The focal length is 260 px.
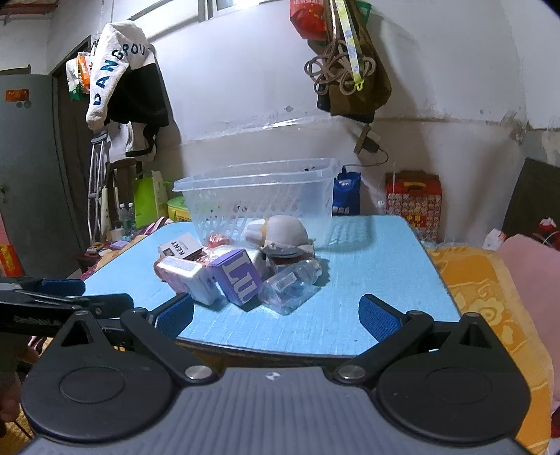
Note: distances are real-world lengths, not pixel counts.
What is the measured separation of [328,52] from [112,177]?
4.829ft

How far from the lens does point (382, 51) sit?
845 mm

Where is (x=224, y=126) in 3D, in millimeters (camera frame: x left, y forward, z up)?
(260, 1178, 520)

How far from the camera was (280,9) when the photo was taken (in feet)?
2.875

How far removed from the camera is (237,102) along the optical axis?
3.658 ft

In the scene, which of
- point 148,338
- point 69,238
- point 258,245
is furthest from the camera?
point 69,238

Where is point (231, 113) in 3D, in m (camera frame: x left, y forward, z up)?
(0.220, 1.143, 0.576)

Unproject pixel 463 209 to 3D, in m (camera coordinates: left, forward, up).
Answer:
(-0.862, 0.980, 0.109)

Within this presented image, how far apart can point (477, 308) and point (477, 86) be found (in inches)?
37.40

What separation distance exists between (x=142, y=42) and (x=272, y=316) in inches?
61.28

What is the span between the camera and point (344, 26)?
0.634 meters

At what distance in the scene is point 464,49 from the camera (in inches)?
27.51

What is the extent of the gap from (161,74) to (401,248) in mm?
1459

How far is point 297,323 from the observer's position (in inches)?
10.04

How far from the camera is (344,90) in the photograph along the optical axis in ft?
2.468

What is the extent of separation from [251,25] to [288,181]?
1103 mm

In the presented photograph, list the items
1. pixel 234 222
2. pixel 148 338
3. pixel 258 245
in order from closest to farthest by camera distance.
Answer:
pixel 148 338
pixel 258 245
pixel 234 222

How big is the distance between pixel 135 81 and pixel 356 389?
143.8 centimetres

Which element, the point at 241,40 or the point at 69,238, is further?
the point at 69,238

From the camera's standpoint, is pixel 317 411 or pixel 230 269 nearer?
pixel 317 411

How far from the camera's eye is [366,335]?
0.225m

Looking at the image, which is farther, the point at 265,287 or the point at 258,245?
the point at 258,245

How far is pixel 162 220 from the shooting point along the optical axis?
115.1 centimetres
